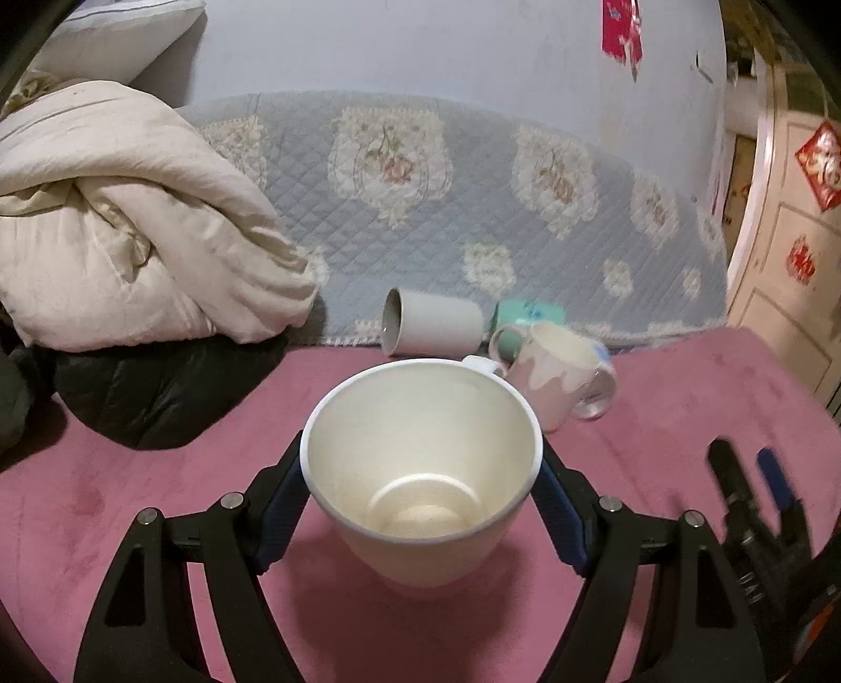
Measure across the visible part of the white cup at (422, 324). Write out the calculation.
True span ~ 12.8 cm
Edge pixels: (382, 322), (483, 327)
Span in pixels = sqrt((483 - 382)**2 + (327 - 322)**2) = 101 px
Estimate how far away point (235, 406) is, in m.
0.266
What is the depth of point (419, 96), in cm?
40.4
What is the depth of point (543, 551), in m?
0.202
